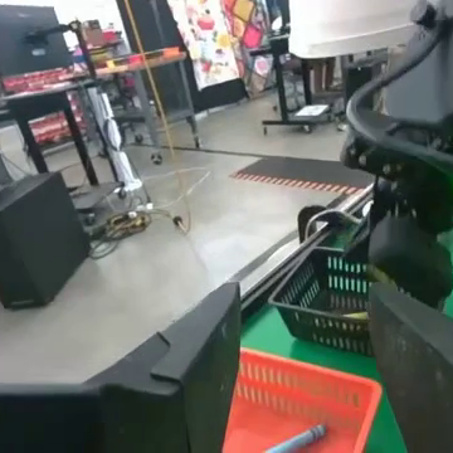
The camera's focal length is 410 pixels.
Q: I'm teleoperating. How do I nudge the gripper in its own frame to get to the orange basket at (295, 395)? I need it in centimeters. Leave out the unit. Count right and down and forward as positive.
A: 1.0, 18.0, 16.4
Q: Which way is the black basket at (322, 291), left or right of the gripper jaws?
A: right
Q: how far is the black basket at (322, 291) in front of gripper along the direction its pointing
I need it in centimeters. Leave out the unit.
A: 32.8
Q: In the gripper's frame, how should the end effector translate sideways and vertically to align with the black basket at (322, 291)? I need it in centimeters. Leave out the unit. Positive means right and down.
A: 5.1, 17.4
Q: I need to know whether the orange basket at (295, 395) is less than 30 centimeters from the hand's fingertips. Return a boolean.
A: True
